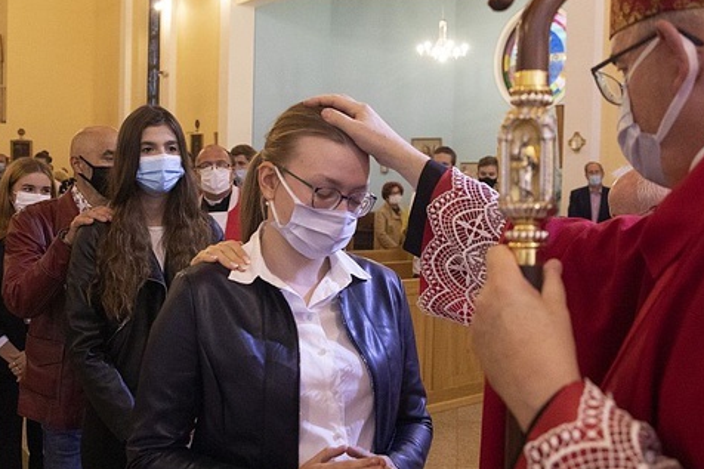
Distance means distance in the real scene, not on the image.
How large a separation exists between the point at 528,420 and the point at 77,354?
6.20 feet

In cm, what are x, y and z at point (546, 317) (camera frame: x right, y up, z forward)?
(20, -9, 80)

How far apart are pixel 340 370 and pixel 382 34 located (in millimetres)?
12738

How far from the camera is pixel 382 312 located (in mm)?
1713

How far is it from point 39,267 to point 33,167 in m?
1.13

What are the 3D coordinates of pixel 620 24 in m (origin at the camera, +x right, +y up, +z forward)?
(0.36, 0.28, 1.00)

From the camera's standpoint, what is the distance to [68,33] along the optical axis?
16.7m

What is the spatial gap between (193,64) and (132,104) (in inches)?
116

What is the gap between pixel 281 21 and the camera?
12161mm

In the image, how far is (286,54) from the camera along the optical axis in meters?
12.2

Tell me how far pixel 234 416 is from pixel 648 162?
94 centimetres

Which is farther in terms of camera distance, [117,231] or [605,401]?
[117,231]

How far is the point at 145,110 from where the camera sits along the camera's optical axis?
260cm

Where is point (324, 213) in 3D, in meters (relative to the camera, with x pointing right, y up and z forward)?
(-0.06, 0.05, 1.62)

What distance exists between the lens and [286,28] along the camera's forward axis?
40.2ft

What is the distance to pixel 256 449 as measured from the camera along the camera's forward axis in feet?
4.93

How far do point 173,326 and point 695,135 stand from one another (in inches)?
41.1

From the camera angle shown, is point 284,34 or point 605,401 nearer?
point 605,401

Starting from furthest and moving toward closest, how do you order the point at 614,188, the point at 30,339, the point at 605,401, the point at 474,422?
the point at 474,422
the point at 30,339
the point at 614,188
the point at 605,401

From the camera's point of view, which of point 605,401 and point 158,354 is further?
point 158,354

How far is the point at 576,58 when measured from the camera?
21.4 feet

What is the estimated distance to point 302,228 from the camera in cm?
164

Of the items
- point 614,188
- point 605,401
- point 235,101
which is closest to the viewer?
point 605,401
